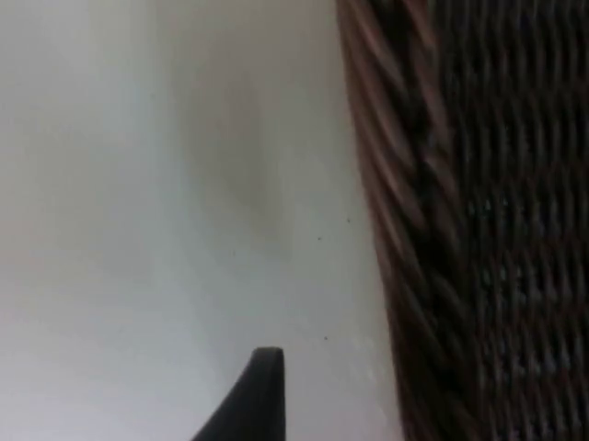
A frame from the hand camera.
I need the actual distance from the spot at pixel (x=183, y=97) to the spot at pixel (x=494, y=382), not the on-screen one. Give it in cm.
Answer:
13.6
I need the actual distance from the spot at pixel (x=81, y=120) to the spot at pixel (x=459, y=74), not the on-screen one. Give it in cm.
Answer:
11.1
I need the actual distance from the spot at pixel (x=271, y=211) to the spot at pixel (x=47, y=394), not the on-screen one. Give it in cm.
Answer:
8.2
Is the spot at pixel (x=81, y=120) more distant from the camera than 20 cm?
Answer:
No
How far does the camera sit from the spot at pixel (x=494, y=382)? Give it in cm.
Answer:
19.1
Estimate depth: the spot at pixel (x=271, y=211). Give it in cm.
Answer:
17.0
